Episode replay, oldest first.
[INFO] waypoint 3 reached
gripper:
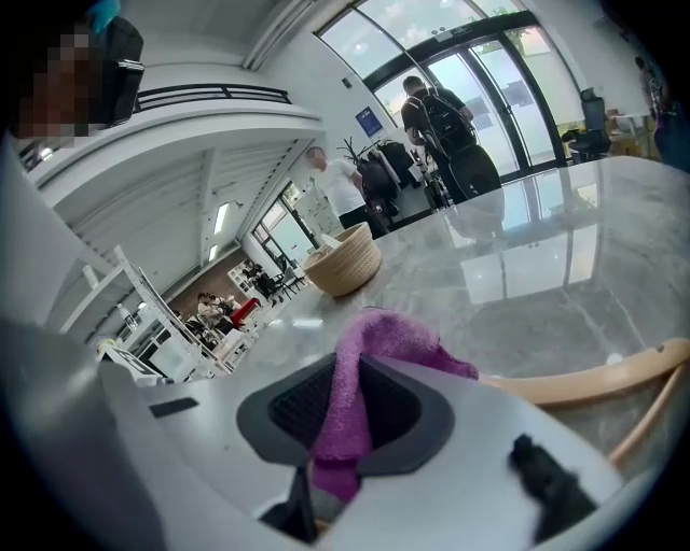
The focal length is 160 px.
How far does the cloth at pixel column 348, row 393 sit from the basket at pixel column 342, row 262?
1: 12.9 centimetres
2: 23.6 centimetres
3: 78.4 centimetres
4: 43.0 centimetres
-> 2
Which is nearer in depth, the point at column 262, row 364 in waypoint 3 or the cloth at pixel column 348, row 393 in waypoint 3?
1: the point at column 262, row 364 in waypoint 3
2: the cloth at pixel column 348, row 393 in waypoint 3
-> 2
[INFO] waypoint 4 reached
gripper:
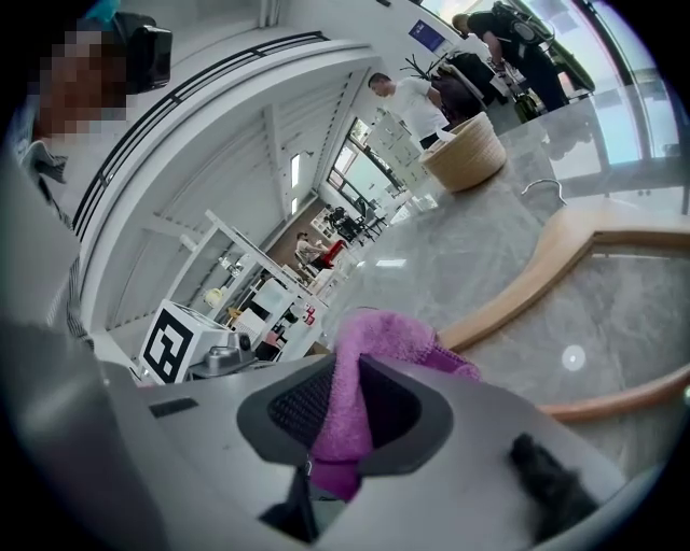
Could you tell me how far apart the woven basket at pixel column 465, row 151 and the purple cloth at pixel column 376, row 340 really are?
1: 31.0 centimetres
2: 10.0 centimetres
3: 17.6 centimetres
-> 1
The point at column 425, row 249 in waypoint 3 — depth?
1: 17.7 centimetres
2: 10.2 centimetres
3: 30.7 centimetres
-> 3
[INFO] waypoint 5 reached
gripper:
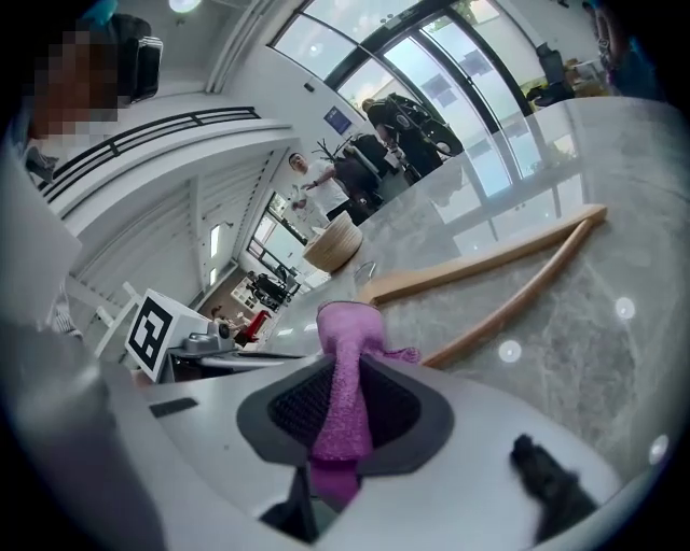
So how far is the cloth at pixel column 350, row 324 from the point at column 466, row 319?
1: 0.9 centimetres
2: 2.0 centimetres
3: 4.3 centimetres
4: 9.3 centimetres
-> 4
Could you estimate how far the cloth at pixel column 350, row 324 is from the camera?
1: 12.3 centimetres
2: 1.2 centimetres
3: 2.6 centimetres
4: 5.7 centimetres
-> 1
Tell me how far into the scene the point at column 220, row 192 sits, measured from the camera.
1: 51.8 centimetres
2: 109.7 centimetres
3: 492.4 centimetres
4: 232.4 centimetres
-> 4
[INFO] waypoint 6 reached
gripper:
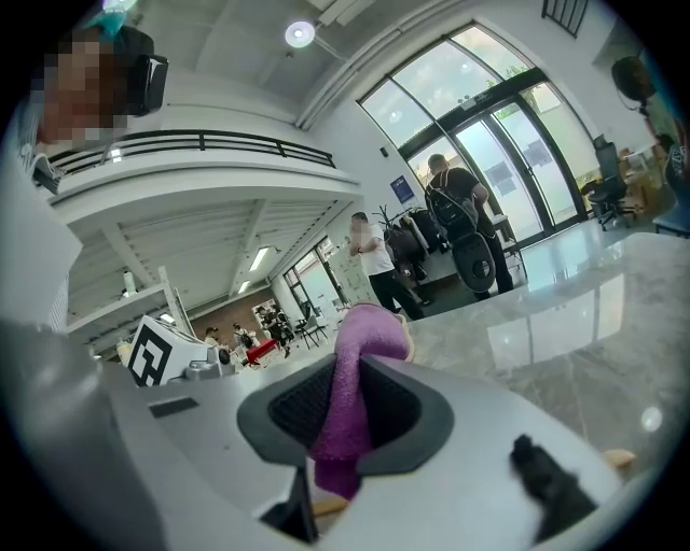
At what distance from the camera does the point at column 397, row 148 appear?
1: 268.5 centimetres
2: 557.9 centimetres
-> 1
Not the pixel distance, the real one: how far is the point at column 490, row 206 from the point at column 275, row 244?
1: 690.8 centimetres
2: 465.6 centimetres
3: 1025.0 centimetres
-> 2
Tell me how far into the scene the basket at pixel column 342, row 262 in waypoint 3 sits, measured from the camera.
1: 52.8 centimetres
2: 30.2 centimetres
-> 2
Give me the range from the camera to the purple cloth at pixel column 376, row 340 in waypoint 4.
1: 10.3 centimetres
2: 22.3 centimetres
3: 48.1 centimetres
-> 1
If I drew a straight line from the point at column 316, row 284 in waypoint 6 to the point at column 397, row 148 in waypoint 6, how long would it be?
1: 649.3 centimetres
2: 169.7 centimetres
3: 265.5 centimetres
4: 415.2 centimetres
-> 4
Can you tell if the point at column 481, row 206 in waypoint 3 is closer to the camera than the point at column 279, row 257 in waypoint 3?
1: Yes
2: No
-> 1
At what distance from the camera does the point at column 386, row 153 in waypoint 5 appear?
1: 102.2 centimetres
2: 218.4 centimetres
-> 2
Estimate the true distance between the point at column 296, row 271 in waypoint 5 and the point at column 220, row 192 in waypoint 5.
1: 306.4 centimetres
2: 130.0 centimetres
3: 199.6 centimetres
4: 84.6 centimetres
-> 1
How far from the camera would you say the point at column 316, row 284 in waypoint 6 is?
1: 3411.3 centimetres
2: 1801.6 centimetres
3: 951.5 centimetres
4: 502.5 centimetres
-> 4
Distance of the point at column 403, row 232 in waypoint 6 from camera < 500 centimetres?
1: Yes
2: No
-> 1
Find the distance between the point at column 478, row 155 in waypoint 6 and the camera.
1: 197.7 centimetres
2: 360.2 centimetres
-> 1
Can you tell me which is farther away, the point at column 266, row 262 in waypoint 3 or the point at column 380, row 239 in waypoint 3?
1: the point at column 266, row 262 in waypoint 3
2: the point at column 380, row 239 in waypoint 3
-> 1
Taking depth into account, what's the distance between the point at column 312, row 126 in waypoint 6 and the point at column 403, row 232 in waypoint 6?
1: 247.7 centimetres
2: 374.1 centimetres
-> 2
